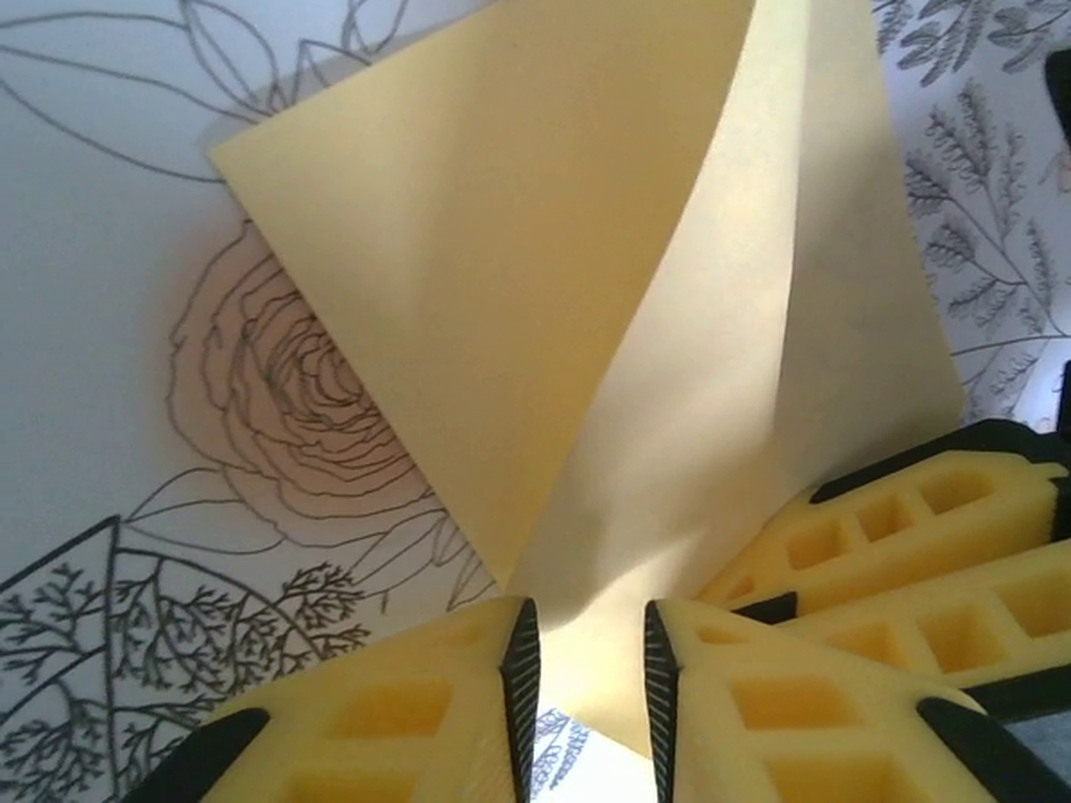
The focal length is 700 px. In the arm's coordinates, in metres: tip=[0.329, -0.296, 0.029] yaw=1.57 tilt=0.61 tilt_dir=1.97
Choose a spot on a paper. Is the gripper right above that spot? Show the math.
Paper: at (543, 221)
Spot straight below the gripper: (552, 593)
Gap right in the image ≈ 0.000 m
Gap up in the image ≈ 0.053 m
Image right, in the arm's axes = (cos(yaw), sin(yaw)) = (cos(1.57), sin(1.57)) = (0.001, 1.000)
Image up, in the arm's axes = (-sin(yaw), cos(yaw)) = (-1.000, 0.001)
Move = gap right × image right + gap up × image up = 0.000 × (0.001, 1.000) + 0.053 × (-1.000, 0.001) = (-0.053, 0.000) m
Goal = tip + move = (0.329, -0.296) + (-0.053, 0.000) = (0.276, -0.296) m
Length of the move = √((-0.053)² + 0.000²) = 0.053 m
Lined up (within 0.02 m)? 0.053 ≥ 0.02, so no
